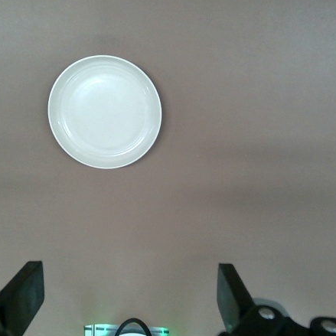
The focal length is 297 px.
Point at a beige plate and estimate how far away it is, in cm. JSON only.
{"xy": [105, 111], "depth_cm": 53.6}
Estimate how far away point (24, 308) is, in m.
0.127
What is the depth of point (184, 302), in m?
0.661
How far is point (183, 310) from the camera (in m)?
0.667
